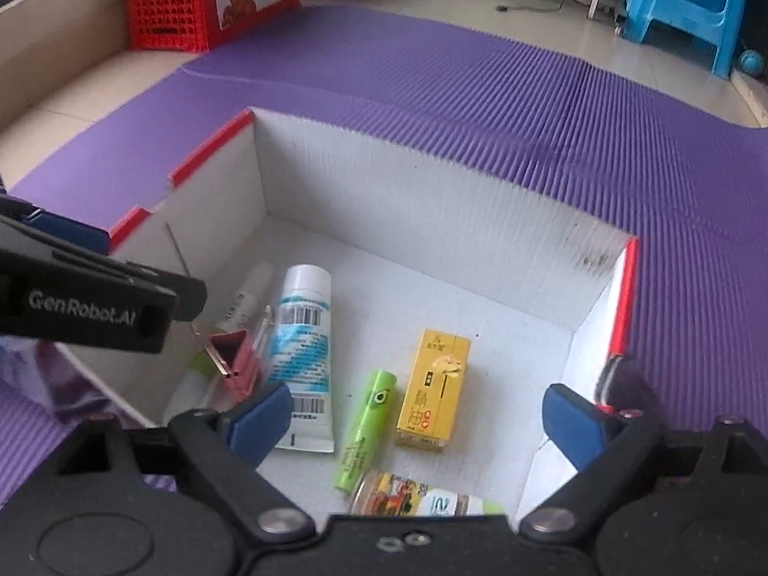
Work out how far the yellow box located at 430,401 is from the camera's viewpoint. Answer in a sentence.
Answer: The yellow box located at 430,401 appears at a camera distance of 258 mm.
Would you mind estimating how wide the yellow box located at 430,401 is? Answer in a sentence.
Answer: From the image, the width of the yellow box located at 430,401 is estimated at 31 mm.
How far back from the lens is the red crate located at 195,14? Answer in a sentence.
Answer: The red crate located at 195,14 has a depth from the camera of 647 mm.
